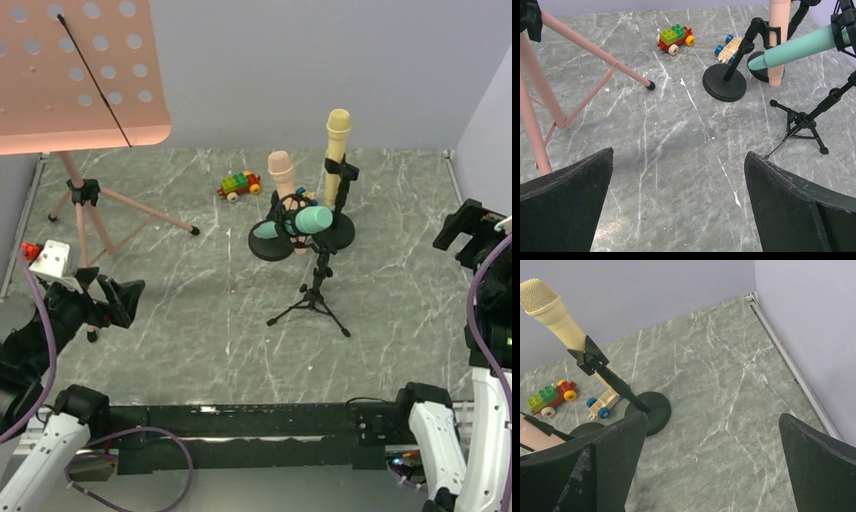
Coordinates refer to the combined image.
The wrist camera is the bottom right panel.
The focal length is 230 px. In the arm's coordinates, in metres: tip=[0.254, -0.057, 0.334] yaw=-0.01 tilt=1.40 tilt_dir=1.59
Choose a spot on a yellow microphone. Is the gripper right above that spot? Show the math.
Yellow microphone: pixel (554, 313)
Where the gripper would land: (749, 484)
Error right in the image ≈ -0.246 m
Error up in the image ≈ 0.195 m
Image right, in the arm's axes = (cos(yaw), sin(yaw)) = (cos(-0.01), sin(-0.01)) = (1.000, -0.010)
Image up, in the arm's axes = (-sin(yaw), cos(yaw)) = (0.010, 1.000)
Move = error right · image right + error up · image up = -0.246 · (1.000, -0.010) + 0.195 · (0.010, 1.000) = (-0.244, 0.197) m
New position = tip + move = (0.254, -0.057) + (-0.244, 0.197) = (0.010, 0.140) m
Distance to move = √((-0.244)² + 0.197²) = 0.314 m
Lined up (within 0.02 m)? 0.314 ≥ 0.02, so no
